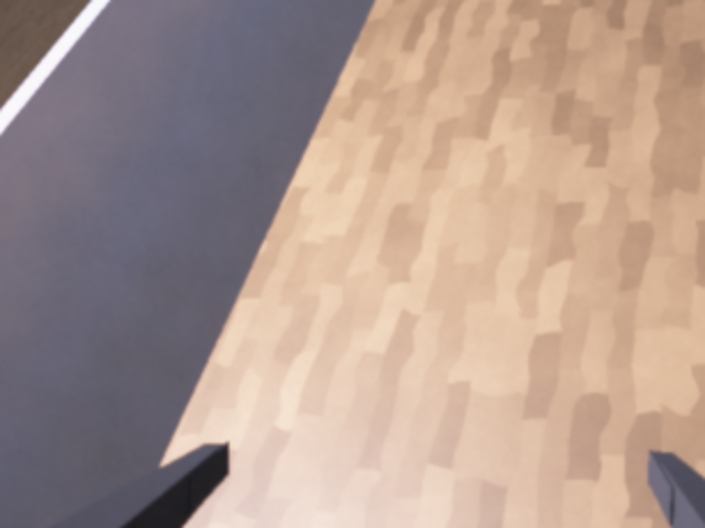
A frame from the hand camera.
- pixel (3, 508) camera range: 29 inches
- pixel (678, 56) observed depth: 26 inches
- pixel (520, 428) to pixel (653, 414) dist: 4 inches
